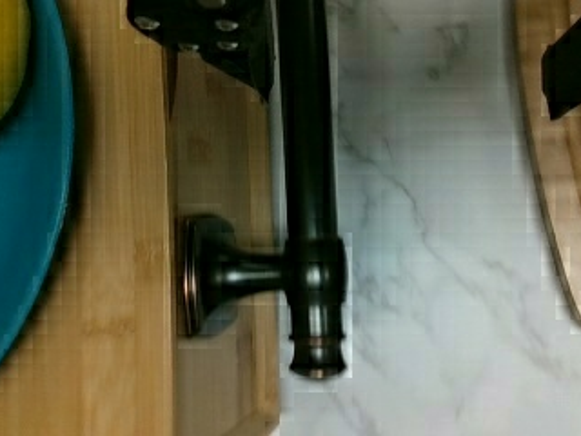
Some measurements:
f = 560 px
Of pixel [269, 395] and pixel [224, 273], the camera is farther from pixel [269, 395].
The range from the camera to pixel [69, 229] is twenty-one centimetres.
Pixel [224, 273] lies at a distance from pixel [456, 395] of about fifteen centimetres.
